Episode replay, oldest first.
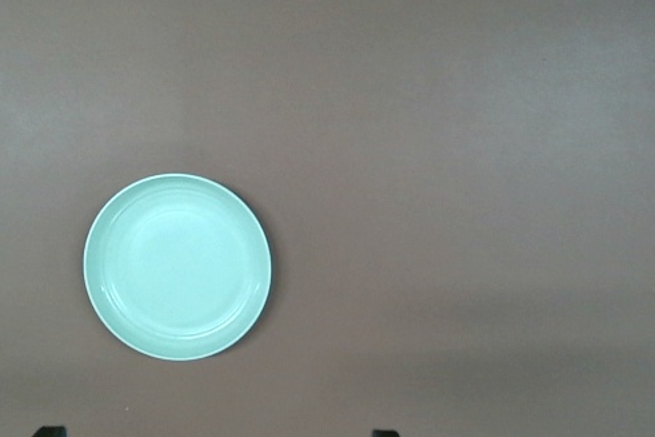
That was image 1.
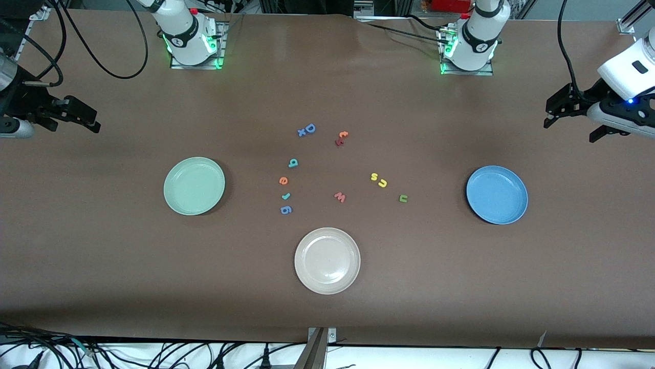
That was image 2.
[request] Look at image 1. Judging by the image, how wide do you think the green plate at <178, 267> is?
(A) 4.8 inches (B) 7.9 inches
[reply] B
